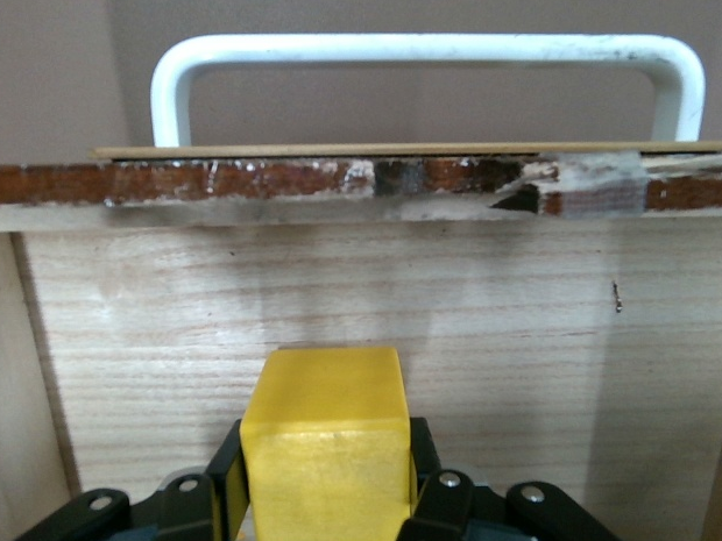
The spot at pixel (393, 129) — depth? I'd say 27.1 centimeters.
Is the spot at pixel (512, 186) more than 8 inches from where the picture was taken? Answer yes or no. No
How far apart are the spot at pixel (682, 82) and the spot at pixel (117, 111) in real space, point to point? 26.9 centimeters
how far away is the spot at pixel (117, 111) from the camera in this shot 25.7 centimeters from the camera.
